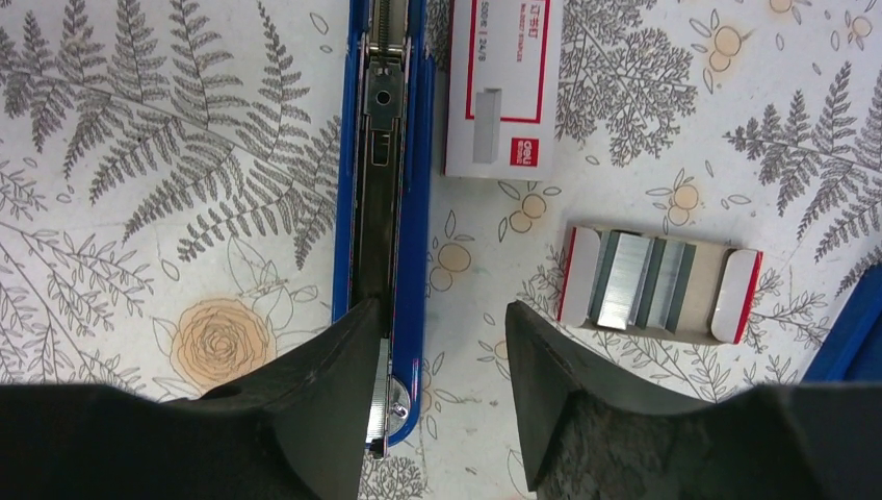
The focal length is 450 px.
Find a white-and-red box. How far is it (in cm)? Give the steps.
Location: (507, 31)
Opposite edges: (449, 85), (556, 90)
Span in pixels = sqrt((556 - 449)^2 + (90 - 85)^2) = 107 px
Real span ≈ 3.8 cm
Distance from the camera = focal length * real span / span in pixels = 450 * 3.8 / 107 = 16.0 cm
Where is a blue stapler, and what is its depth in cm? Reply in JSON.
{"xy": [390, 68], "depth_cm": 14.1}
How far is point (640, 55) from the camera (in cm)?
16.8
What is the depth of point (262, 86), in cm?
16.5
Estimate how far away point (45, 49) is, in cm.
16.0
